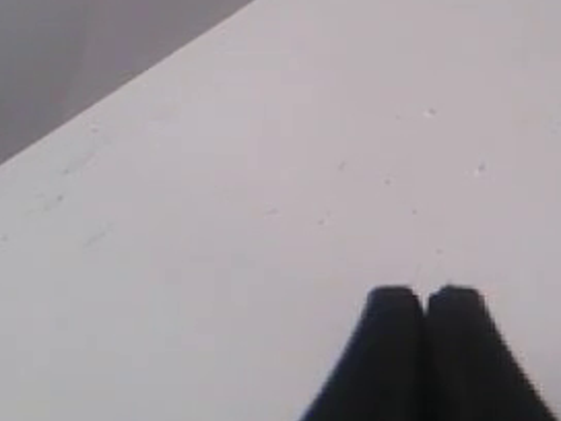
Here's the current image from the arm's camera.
> Quick one: depth of point (318, 3)? Reply in plain English.
0.555 metres from the camera.
> Quick one: depth of point (149, 283)? Reply in plain English.
0.427 metres from the camera.
> Quick one: depth of point (498, 294)? Reply in plain English.
0.400 metres from the camera.
> Quick one: depth of point (417, 98)? Reply in plain English.
0.487 metres from the camera.
